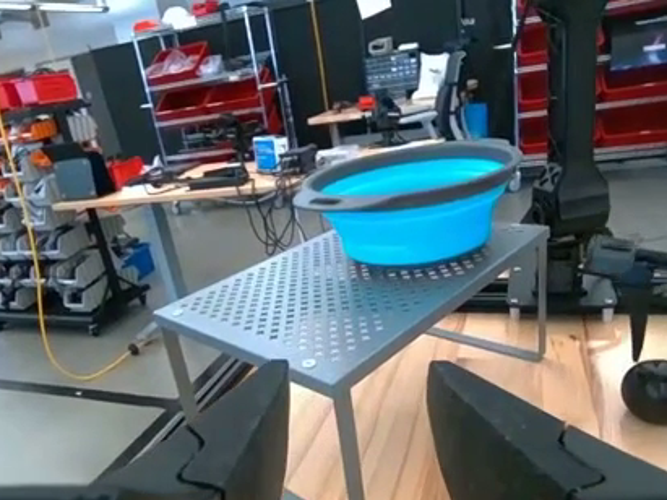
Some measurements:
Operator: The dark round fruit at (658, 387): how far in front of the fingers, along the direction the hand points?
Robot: Around 30.1 cm to go.
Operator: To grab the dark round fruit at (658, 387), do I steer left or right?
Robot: Easy: right.
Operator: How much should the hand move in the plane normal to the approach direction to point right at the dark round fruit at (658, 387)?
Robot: It's 28.6 cm to the right and 17.1 cm down.
